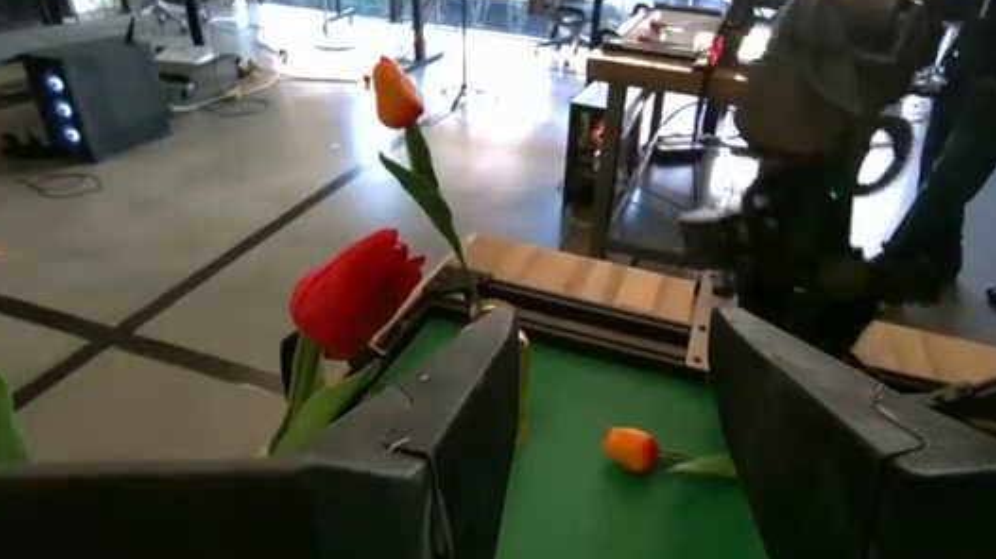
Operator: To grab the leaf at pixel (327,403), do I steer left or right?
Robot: Left, as far as I can tell.
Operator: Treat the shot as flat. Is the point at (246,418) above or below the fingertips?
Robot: In the shot, the point at (246,418) is below the fingertips.
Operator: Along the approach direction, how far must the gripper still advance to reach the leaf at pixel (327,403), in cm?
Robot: Roughly 7.6 cm.
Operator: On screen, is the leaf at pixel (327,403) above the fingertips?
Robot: No.
